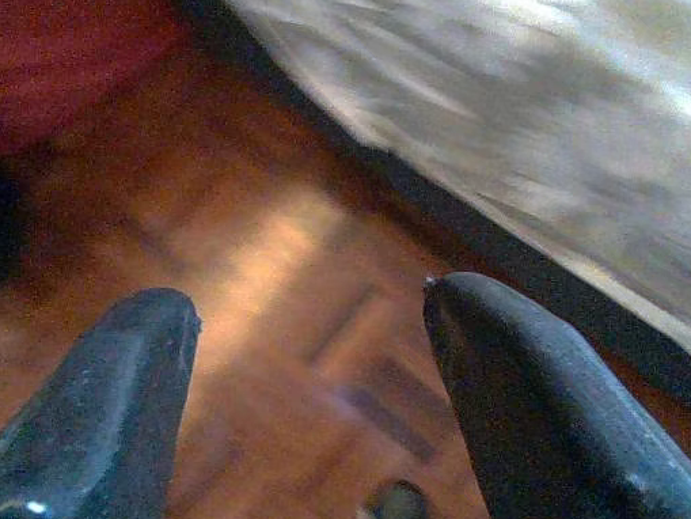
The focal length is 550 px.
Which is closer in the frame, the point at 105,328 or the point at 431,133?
the point at 105,328

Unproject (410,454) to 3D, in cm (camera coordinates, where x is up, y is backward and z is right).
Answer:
(-23.5, -65.8, 7.6)

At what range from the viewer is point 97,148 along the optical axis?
80.9cm

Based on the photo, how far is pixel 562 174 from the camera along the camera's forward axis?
0.370 metres

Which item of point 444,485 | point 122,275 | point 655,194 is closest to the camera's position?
point 655,194

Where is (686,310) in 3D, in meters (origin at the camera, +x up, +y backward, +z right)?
(-0.038, -0.420, 0.252)

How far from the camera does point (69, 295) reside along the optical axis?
794 mm

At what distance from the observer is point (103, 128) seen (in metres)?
0.810

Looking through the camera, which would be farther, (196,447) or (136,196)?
(136,196)

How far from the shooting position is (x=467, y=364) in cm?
8.9

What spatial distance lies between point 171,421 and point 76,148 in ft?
2.783

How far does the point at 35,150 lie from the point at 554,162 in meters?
0.768

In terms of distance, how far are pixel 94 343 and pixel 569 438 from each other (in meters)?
0.059

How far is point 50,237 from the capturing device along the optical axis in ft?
2.636

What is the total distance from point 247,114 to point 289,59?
343mm

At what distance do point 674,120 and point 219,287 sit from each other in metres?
0.593

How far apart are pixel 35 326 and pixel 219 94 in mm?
448

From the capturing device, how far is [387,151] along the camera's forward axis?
50.5 centimetres

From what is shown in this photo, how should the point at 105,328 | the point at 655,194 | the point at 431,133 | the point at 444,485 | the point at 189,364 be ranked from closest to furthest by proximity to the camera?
1. the point at 105,328
2. the point at 189,364
3. the point at 655,194
4. the point at 431,133
5. the point at 444,485

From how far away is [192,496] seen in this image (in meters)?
0.677

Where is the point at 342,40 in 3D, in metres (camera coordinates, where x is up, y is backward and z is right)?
(0.163, -0.409, -0.004)

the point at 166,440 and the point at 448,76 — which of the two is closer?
the point at 166,440

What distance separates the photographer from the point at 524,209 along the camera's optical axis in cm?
43.9
